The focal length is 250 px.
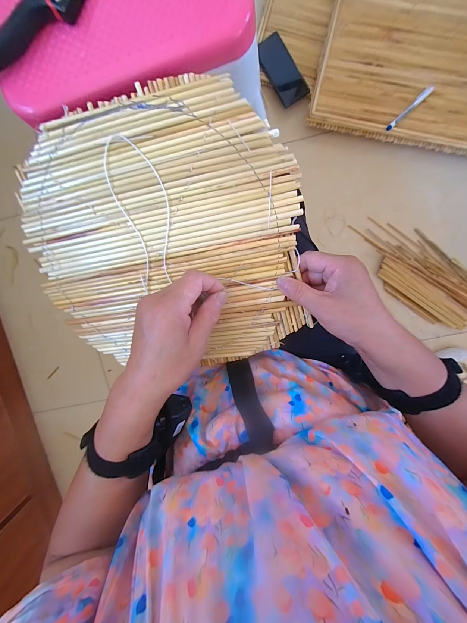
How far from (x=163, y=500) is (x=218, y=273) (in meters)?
0.21

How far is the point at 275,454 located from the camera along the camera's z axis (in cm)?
22.0

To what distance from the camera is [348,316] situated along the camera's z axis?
226 mm

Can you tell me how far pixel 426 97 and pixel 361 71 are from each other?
6.22 inches

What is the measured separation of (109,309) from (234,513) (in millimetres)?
244

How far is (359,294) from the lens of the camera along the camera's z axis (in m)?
0.23

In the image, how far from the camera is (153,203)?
25.2 cm

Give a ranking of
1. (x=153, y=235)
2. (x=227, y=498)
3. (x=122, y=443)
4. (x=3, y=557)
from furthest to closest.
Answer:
(x=3, y=557)
(x=153, y=235)
(x=122, y=443)
(x=227, y=498)

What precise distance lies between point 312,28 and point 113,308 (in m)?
0.79

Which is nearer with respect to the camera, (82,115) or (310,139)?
(82,115)

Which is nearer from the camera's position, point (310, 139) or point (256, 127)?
point (256, 127)

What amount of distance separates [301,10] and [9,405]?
1219mm

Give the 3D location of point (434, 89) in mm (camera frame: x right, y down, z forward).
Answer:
(461, -508, 571)

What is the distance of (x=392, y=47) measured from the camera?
1.848 ft

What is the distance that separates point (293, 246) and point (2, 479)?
0.87 meters

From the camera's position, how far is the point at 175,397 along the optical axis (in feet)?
0.97

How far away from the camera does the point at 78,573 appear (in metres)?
0.20

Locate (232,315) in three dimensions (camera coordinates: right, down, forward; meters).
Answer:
(-0.001, 0.004, 0.283)

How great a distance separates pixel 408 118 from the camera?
0.58 m

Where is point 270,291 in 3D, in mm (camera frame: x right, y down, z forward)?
(39, -22, 267)

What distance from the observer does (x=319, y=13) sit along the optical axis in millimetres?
577

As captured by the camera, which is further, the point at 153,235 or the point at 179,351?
the point at 153,235

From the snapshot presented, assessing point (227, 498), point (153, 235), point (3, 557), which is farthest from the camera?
point (3, 557)
